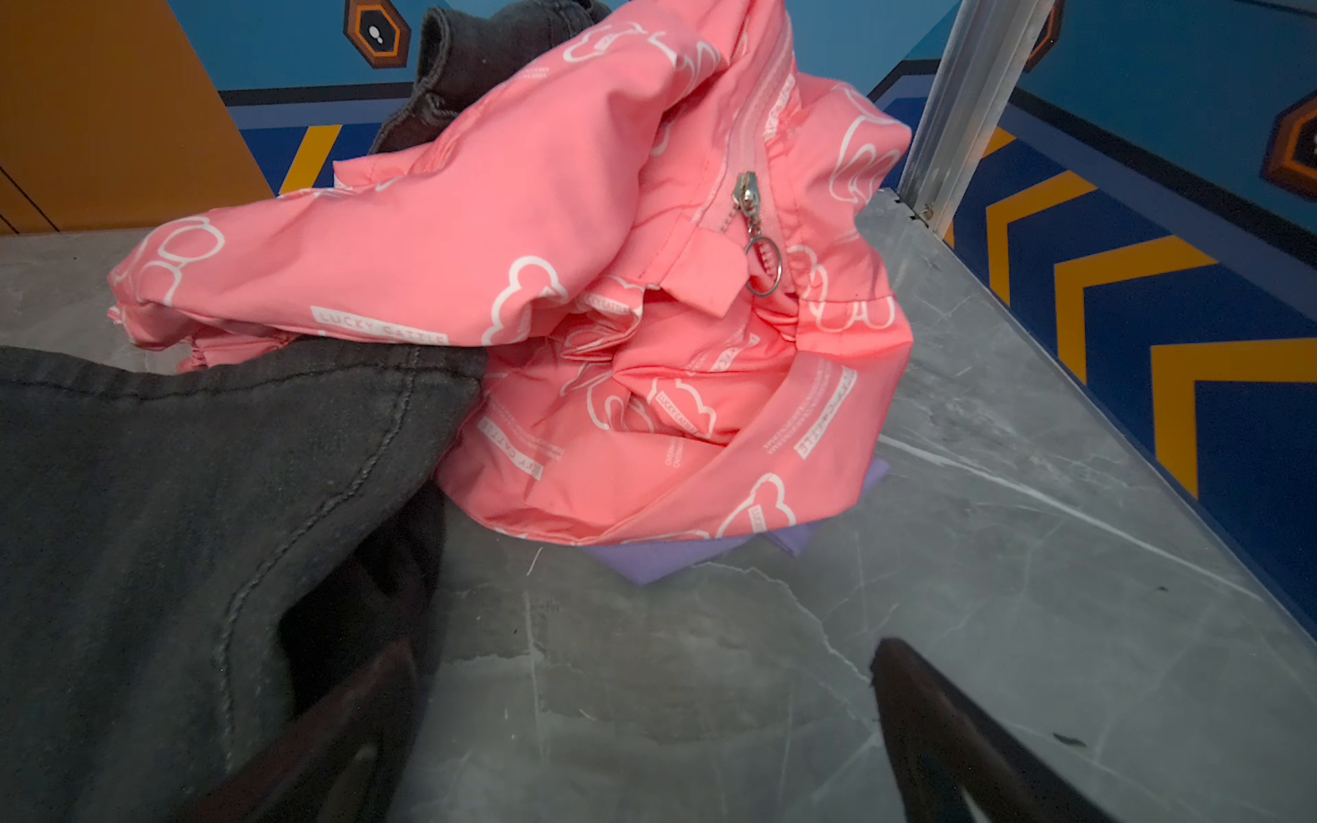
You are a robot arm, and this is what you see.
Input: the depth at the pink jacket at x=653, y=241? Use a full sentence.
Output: The range from the camera to the pink jacket at x=653, y=241 is 160 mm.
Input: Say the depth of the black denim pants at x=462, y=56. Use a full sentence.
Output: In camera coordinates, the black denim pants at x=462, y=56 has a depth of 165 mm.
